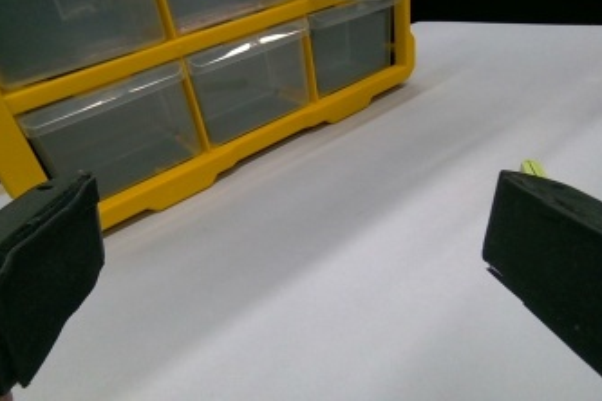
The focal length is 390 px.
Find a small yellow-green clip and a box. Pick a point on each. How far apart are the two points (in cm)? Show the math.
Small yellow-green clip: pixel (530, 163), depth ≈ 26.0 cm
Box: pixel (114, 132), depth ≈ 28.9 cm
Gap across the image ≈ 28.9 cm
Depth gap = 28.9 - 26.0 = 2.9 cm
Straight-line distance = √(gap across the image² + depth gap²) = √(28.9² + 2.9²) = 29.0 cm
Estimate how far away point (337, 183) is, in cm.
30.5
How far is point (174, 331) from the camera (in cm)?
21.3
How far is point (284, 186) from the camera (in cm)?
31.6
